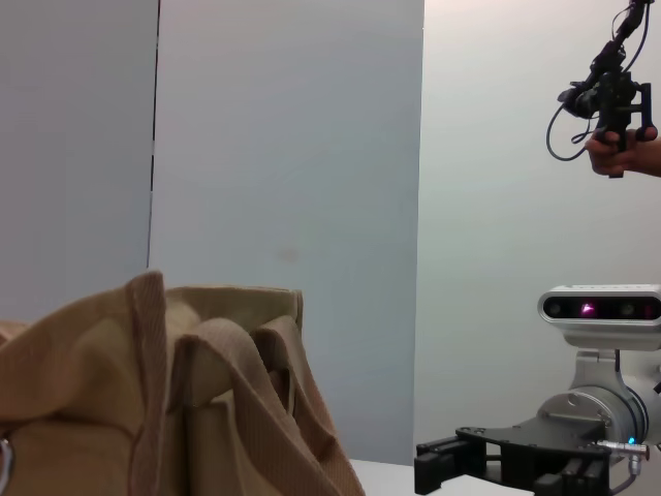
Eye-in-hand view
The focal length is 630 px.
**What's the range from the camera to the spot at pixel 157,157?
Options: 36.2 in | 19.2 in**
36.2 in

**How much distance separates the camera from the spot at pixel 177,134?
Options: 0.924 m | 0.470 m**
0.924 m

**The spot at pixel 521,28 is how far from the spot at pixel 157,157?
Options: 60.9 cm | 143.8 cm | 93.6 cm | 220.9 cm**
93.6 cm

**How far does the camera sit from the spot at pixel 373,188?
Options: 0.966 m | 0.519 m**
0.966 m

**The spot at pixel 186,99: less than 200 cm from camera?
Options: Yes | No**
Yes

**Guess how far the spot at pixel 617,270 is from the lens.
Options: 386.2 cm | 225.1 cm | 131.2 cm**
131.2 cm

